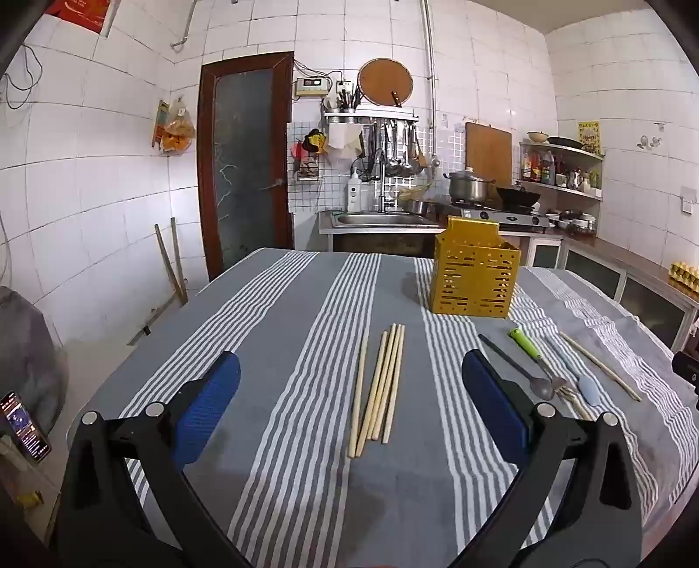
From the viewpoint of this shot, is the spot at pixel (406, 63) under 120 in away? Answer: Yep.
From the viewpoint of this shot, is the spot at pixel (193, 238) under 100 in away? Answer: Yep.
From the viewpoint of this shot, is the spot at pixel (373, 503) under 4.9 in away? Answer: Nope.
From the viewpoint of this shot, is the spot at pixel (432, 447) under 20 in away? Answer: Yep.
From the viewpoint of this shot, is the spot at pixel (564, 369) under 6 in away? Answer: Nope.
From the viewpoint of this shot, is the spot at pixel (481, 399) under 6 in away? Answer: Yep.
